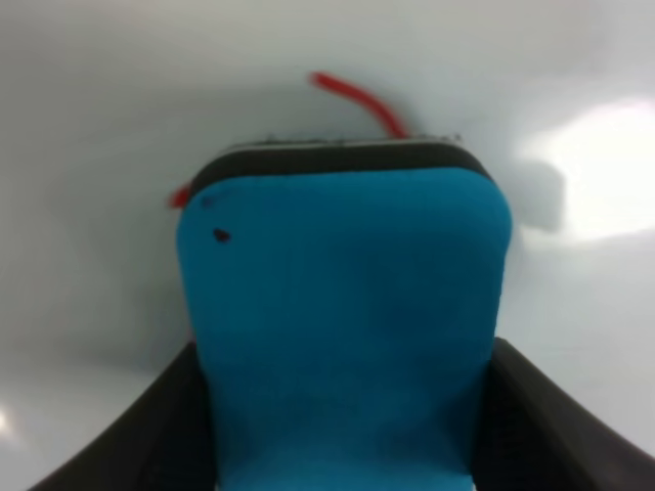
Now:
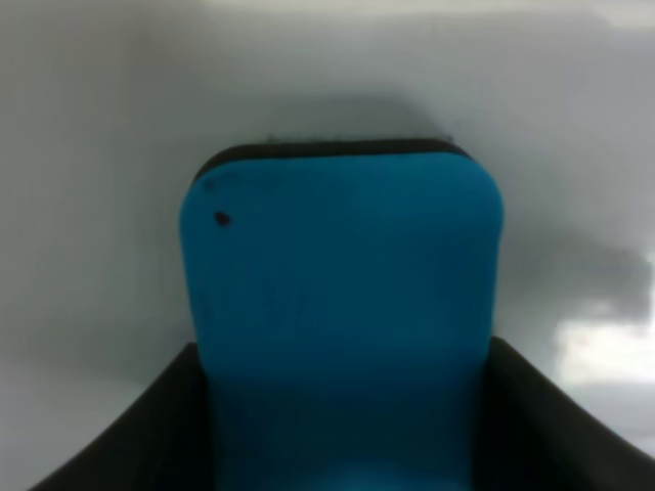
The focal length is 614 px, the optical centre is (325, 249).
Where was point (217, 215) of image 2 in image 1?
moved
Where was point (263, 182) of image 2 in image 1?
moved
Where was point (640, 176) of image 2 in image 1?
out of view
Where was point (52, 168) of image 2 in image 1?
out of view
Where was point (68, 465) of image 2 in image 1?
on the gripper
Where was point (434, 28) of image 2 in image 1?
out of view
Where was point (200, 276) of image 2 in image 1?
moved
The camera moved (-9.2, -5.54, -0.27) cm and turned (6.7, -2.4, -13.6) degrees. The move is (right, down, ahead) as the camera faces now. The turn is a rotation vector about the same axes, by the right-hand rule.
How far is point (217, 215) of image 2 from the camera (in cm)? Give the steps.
Match in image 1: it moved, so can't triangulate
Depth by eye ≈ 9.9 cm
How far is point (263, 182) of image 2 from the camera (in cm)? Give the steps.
Match in image 1: it moved, so can't triangulate
Depth by eye ≈ 9.8 cm
